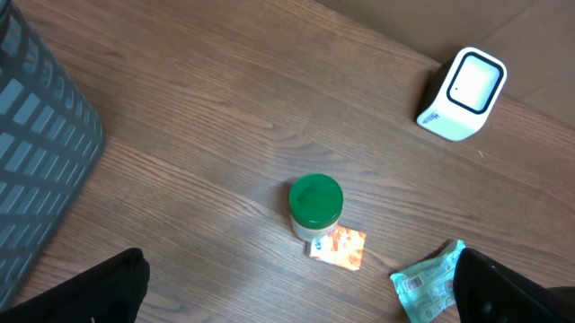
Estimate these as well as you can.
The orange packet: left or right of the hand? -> right
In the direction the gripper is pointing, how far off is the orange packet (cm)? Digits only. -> 24.0
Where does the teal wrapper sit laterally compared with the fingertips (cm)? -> 20.5 to the right
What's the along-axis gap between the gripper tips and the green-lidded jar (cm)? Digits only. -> 23.1
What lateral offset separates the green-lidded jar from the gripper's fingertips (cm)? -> 3.4 to the right
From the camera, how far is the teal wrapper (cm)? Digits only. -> 43.7
